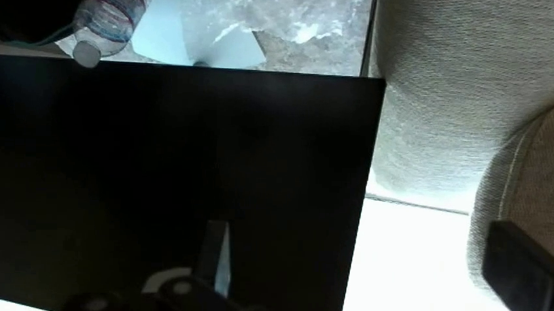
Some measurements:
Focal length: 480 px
Q: How far off is the surface at column 534, row 59 from the surface at column 335, row 238?
[1] 25.3 centimeters
[2] 12.1 centimeters
A: [1]
Q: How long would a straight line from the surface at column 272, row 63 to the surface at column 301, row 279 be?
[1] 37.6 centimeters
[2] 75.5 centimeters
A: [1]
Q: How far away does the surface at column 479, row 23 sit from the point where this was shot?
[1] 30.8 centimeters
[2] 66.3 centimeters
[3] 45.2 centimeters
A: [3]
Q: The surface at column 81, row 8 — depth?
[1] 15.8 centimeters
[2] 8.4 centimeters
[3] 29.9 centimeters
[4] 56.6 centimeters
A: [4]
Q: Can you tell how far the surface at column 272, row 63 is from the camera?
[1] 41.2 centimeters
[2] 72.2 centimeters
A: [2]
Q: Distance of the surface at column 413, row 259 relative to the surface at column 81, row 8?
[1] 38.8 centimeters
[2] 57.3 centimeters
[3] 84.8 centimeters
[4] 125.5 centimeters
A: [2]
Q: When you look at this photo, can you tell me which of the two, the surface at column 335, row 238 or the surface at column 413, row 259, is positioned farther away from the camera that took it?
[1] the surface at column 335, row 238
[2] the surface at column 413, row 259
A: [2]
